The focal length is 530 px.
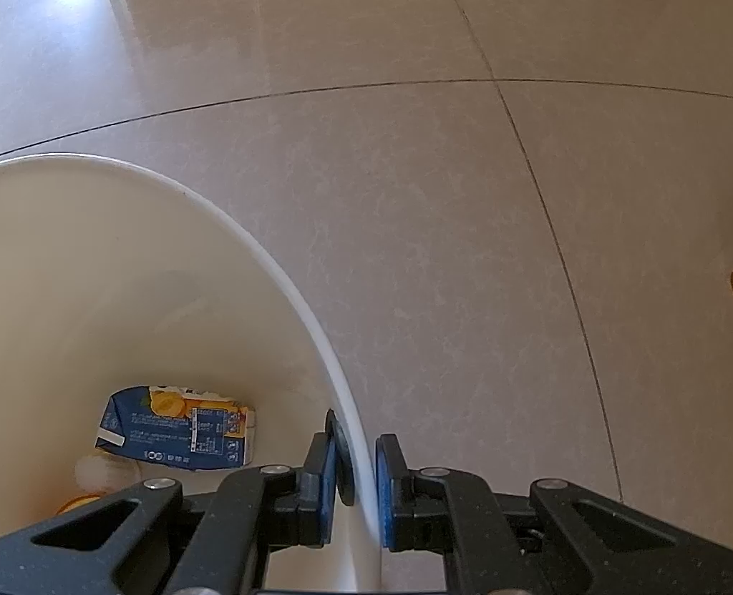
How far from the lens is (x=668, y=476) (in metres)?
0.403

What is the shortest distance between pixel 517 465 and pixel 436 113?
33.5 centimetres

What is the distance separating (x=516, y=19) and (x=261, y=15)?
30.0cm

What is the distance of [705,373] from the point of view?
17.26 inches

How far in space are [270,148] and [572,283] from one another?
0.298 meters

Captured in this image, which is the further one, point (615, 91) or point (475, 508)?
point (615, 91)

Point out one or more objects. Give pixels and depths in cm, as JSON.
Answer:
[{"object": "blue carton", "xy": [177, 428], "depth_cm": 34.8}, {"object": "white bin", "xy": [14, 300], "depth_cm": 19.7}]

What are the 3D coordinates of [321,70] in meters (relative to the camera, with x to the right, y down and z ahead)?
(-0.046, -0.232, 0.507)

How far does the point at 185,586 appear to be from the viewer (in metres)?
0.058

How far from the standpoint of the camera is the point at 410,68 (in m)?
0.519

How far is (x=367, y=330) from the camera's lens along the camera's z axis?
42.1 cm

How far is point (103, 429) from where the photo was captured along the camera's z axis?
336 mm

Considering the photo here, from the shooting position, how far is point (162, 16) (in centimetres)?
52.1

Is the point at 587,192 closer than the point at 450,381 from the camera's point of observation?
No

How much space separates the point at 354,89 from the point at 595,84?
28.2 cm

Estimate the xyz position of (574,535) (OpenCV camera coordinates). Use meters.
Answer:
(0.032, 0.036, 0.071)

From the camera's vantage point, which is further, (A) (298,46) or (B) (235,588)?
(A) (298,46)

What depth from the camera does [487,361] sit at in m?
0.422
